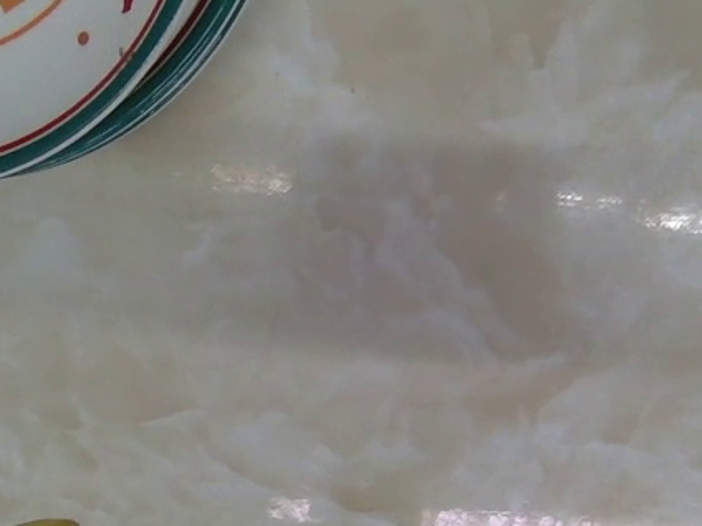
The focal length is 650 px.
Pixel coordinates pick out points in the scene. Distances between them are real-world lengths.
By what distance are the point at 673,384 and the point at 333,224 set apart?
125 millimetres

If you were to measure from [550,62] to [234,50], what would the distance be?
92 mm

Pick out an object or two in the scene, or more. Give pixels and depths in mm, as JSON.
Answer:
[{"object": "stacked plates", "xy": [37, 33], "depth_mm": 172}]

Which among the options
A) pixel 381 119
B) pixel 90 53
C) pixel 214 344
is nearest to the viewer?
pixel 90 53

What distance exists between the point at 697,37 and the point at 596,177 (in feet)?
0.155

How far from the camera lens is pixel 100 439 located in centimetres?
23.5

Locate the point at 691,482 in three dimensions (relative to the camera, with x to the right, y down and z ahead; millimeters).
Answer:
(120, 77, 215)

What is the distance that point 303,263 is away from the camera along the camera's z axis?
212 millimetres

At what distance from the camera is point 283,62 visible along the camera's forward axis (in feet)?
0.649

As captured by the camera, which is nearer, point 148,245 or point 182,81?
point 182,81

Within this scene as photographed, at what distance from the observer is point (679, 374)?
206 millimetres

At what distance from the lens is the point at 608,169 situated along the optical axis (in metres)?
0.194

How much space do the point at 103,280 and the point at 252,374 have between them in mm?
57

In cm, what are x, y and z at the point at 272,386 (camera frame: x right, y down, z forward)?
(-2.7, 4.2, 22.3)

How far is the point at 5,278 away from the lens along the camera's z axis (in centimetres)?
22.4

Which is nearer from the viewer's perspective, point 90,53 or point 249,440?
point 90,53

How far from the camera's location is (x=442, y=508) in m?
0.227

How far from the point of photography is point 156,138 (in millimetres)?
207
